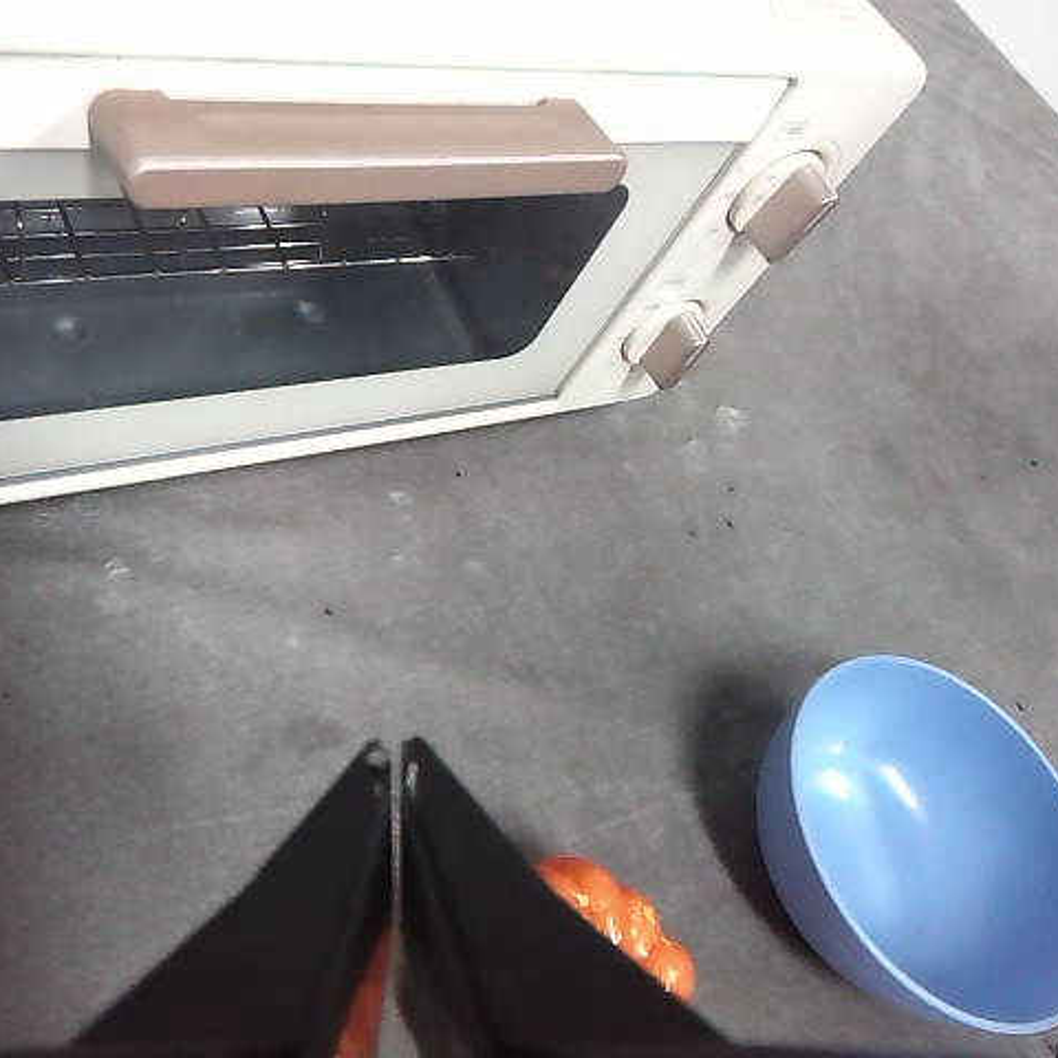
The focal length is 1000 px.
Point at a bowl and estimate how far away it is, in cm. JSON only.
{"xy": [924, 851], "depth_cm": 41.4}
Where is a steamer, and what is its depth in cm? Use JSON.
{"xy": [270, 241], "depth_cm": 43.2}
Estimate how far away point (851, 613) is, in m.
0.487
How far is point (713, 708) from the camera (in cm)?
42.9
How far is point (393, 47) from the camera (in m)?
0.238
